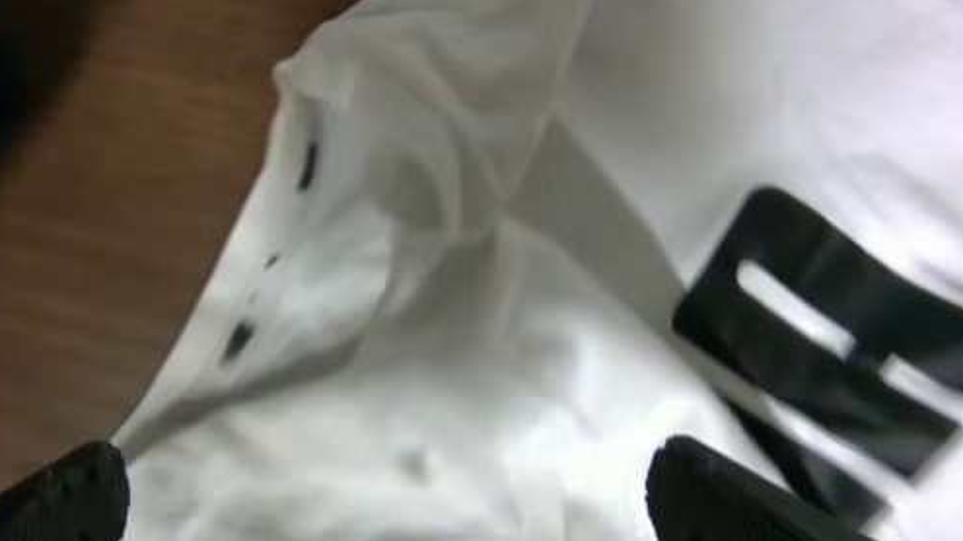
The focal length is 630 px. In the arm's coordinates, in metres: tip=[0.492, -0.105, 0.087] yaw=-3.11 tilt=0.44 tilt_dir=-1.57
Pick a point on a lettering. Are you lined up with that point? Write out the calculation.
Lettering: at (843, 357)
Going straight down, the gripper lands at: (380, 360)
Gap right in the image ≈ 0.134 m
Gap up in the image ≈ 0.003 m
Image right, in the arm's axes = (cos(yaw), sin(yaw)) = (cos(-3.11), sin(-3.11)) = (-1.000, -0.032)
Image up, in the arm's axes = (-sin(yaw), cos(yaw)) = (0.032, -1.000)
Move = gap right × image right + gap up × image up = 0.134 × (-1.000, -0.032) + 0.003 × (0.032, -1.000) = (-0.134, -0.007) m
Goal = tip + move = (0.492, -0.105) + (-0.134, -0.007) = (0.358, -0.112) m
Length of the move = √((-0.134)² + (-0.007)²) = 0.134 m
Lined up (within 0.02 m)? 0.134 ≥ 0.02, so no
